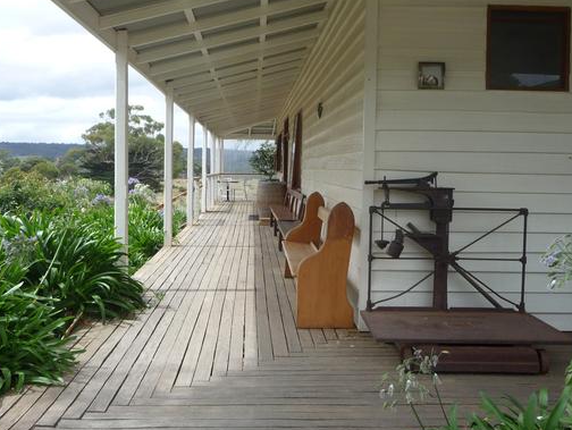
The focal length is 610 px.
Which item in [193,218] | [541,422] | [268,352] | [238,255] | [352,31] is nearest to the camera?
[541,422]

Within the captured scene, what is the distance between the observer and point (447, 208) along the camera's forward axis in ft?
13.5

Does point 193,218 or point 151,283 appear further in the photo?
point 193,218

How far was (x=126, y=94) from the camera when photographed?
5.38 metres

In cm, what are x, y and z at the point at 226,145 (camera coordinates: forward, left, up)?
(3369, 330, 384)

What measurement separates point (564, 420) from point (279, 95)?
10753 millimetres

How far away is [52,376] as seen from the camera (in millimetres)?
3352

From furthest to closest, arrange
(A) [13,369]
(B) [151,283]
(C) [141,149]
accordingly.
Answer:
(C) [141,149]
(B) [151,283]
(A) [13,369]

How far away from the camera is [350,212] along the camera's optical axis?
172 inches

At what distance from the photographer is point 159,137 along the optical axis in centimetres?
4415

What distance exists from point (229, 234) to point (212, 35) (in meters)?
5.20

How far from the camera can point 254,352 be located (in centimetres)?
398

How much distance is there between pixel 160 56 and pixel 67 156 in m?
33.8

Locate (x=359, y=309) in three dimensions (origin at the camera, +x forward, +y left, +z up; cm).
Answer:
(437, -51, -66)

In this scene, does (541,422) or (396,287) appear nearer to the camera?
(541,422)

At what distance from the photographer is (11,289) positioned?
3.56 m

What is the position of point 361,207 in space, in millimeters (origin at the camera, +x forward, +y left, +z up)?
(4323, -528, 57)

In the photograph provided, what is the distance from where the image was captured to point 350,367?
3.70 m

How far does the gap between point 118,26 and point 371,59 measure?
2.18 meters

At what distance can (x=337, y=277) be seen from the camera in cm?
448

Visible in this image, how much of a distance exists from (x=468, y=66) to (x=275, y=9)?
194cm

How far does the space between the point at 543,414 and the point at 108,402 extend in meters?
2.03

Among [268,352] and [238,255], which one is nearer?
[268,352]
